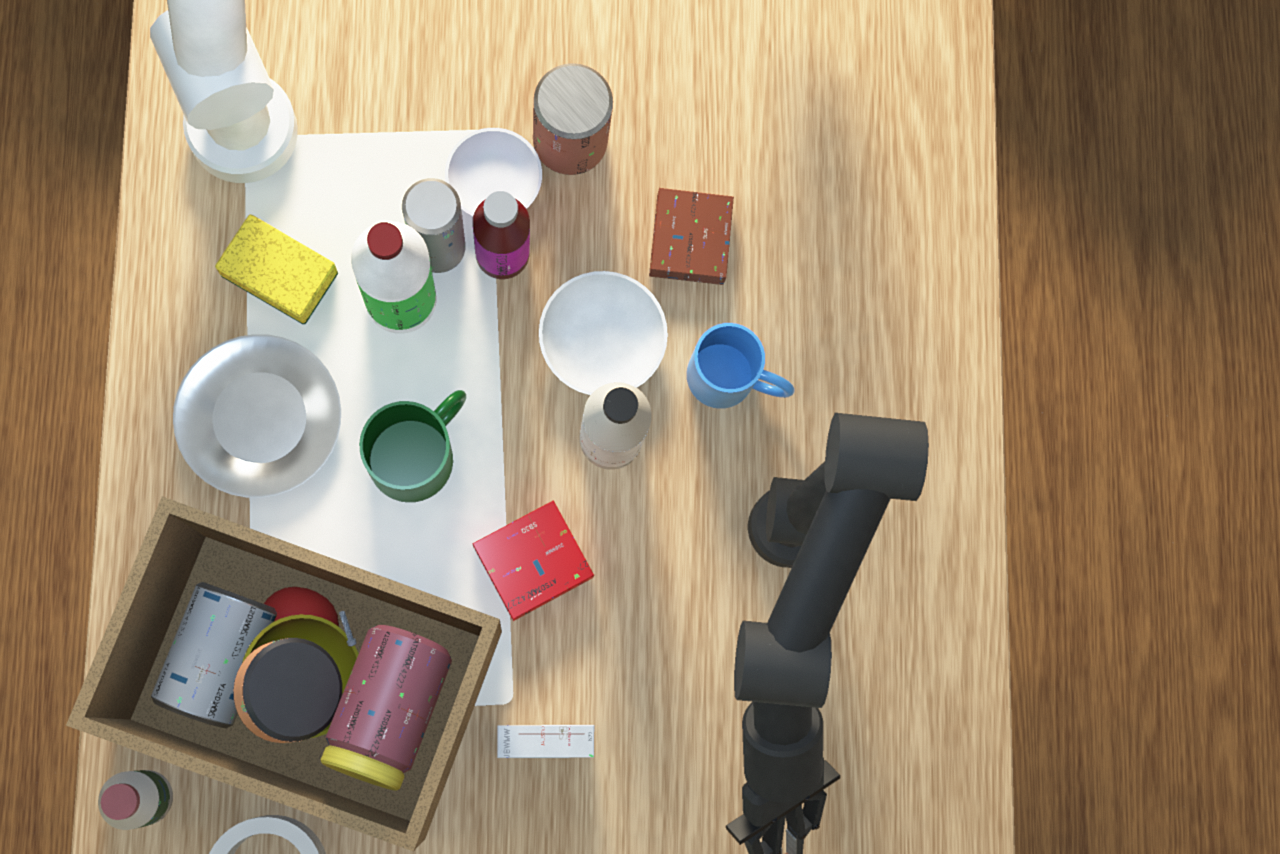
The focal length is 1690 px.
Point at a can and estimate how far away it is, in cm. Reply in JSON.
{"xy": [209, 654], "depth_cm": 143.4}
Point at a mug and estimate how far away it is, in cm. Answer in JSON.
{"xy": [410, 448], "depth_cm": 160.3}
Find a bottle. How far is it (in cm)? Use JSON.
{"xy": [394, 276], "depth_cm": 147.2}
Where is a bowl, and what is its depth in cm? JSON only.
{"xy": [493, 167], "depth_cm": 165.9}
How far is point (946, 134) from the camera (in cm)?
170.5
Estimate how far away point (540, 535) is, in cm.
157.2
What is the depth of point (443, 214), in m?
1.512
